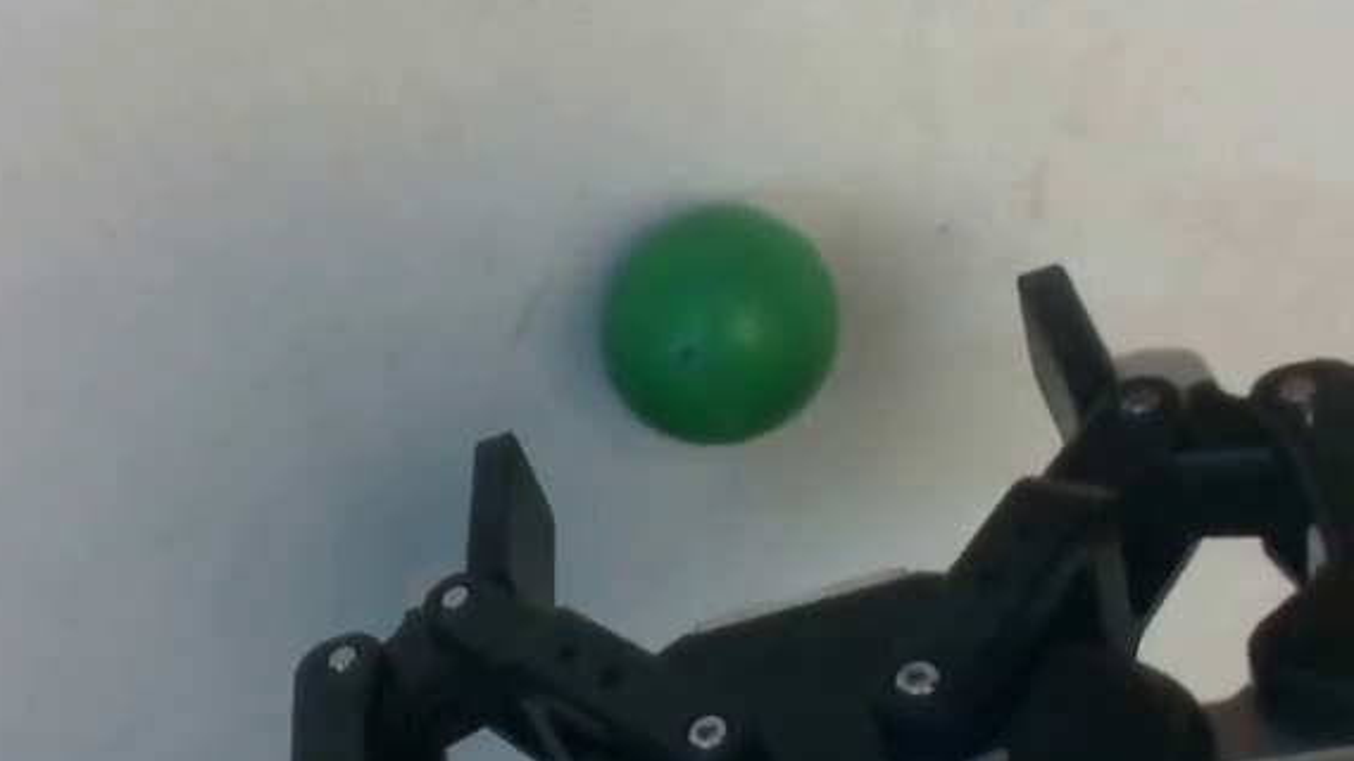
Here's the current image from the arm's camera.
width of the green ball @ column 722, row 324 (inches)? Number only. 1.7
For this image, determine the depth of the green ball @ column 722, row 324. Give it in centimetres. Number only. 24.9
